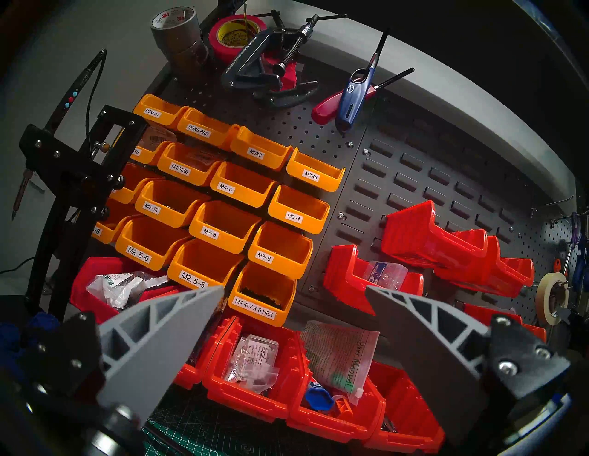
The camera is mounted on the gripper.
Not the pixel distance, the real one: how far is the surface at x=358, y=257 from the surface at x=127, y=296? I need it in inches. Digits only. 15.1
If I'm looking through this camera, how far away is the surface at x=167, y=110? I need it in inches. Digits only. 16.4
Are the camera and the surface at x=127, y=296 separated by more than 4 inches? True or false? true
Is it the surface at x=279, y=270 or the surface at x=216, y=113 that's farther from the camera? surface at x=216, y=113
Quick one: depth of the surface at x=188, y=107? I need it in inches. Digits only. 14.7
what's the real distance the surface at x=188, y=107 to the surface at x=382, y=213
I need it in inches. Digits only. 16.6
how far the surface at x=216, y=113 from the surface at x=167, y=110
I need it in inches. Digits only. 3.9
